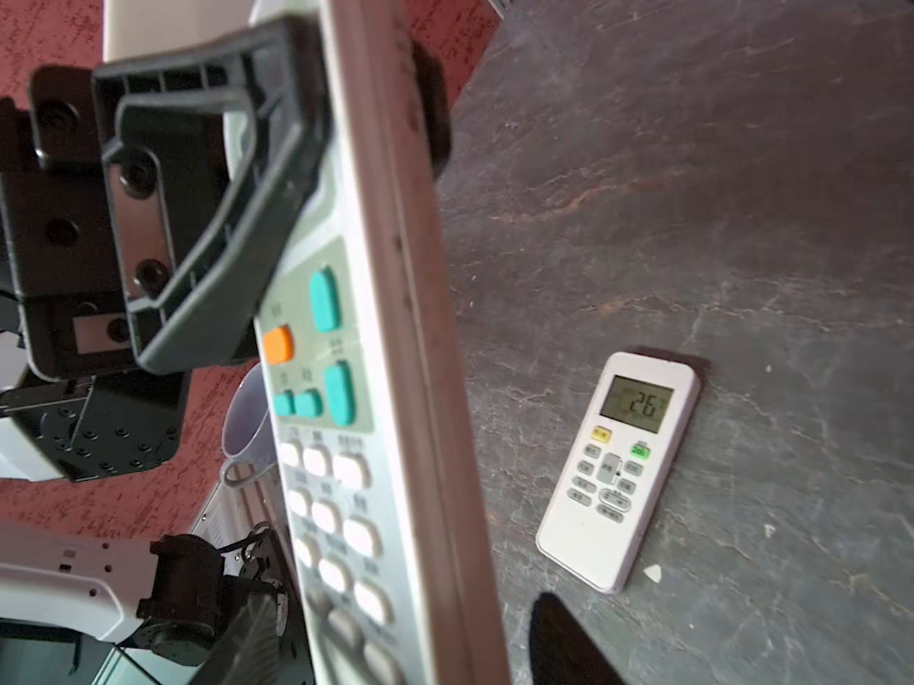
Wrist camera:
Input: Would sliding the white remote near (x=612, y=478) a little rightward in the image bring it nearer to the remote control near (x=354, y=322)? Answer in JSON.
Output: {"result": "no"}
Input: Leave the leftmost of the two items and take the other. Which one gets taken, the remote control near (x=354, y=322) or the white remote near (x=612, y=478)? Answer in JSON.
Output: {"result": "the white remote"}
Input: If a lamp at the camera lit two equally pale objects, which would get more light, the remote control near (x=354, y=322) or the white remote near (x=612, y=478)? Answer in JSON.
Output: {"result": "the remote control"}
